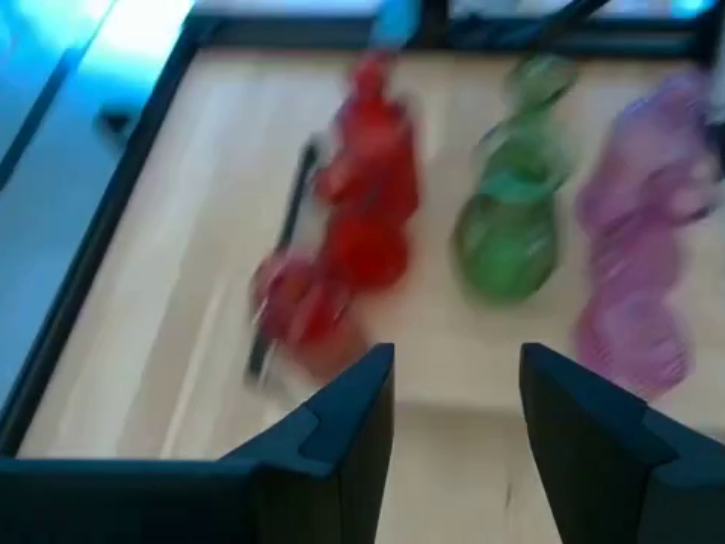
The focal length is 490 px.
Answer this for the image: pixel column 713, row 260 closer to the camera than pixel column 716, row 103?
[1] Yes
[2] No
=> 1
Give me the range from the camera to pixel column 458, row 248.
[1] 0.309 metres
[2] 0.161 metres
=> 1
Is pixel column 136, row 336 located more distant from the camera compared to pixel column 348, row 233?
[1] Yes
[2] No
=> 1
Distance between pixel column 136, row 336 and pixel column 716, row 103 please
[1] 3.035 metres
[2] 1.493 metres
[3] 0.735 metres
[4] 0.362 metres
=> 3
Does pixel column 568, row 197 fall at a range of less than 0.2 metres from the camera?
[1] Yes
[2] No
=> 2
